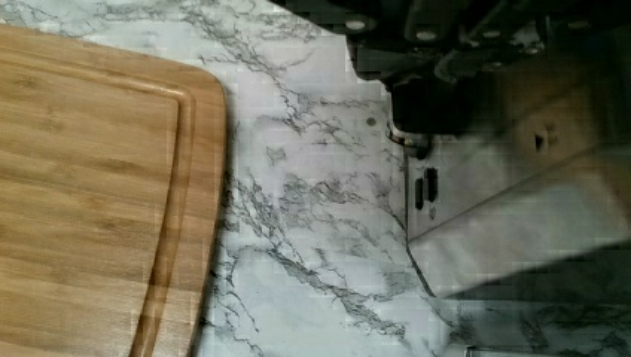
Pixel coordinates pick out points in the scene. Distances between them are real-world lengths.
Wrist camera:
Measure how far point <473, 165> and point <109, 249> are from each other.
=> It's about 17.5 cm.
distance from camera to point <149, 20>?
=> About 29.3 cm from the camera.
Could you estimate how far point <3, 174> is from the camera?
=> I'd estimate 23.1 cm.
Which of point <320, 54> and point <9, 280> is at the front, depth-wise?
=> Point <9, 280>, it seems.
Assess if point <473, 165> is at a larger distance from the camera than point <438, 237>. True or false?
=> False.
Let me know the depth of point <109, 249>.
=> About 22.7 cm from the camera.
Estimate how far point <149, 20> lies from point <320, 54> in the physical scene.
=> It comes to 11.1 cm.
